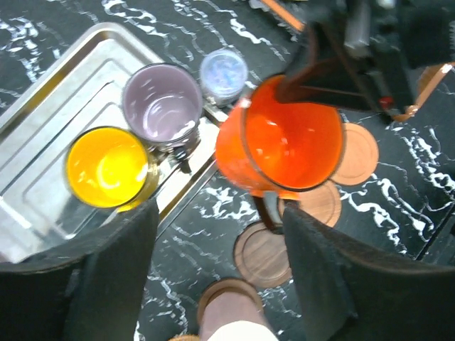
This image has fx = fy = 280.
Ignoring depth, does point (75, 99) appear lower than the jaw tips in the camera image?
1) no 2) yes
1
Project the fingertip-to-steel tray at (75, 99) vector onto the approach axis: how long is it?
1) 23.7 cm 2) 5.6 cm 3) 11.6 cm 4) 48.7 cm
1
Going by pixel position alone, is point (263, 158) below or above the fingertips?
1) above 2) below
1
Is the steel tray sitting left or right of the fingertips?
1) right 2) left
2
